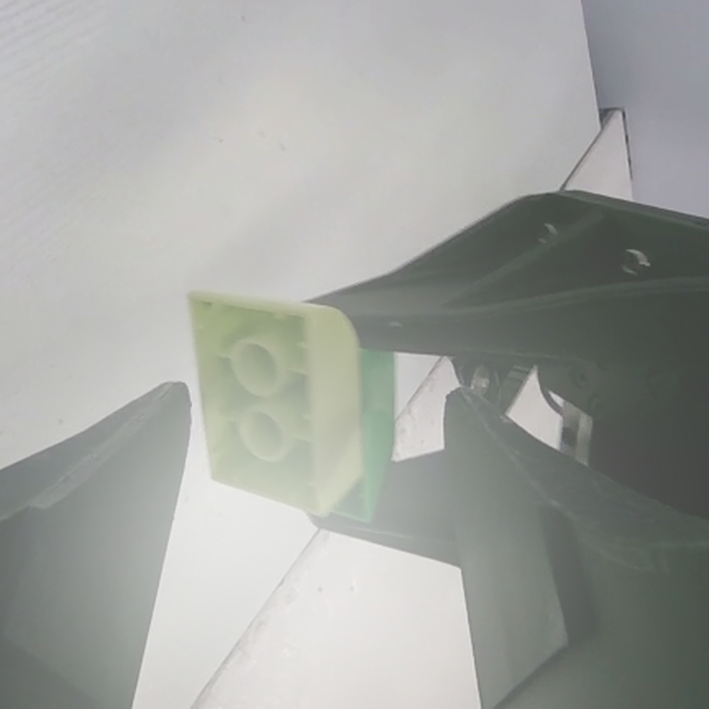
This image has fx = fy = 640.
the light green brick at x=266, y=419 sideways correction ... 0.9 centimetres to the left
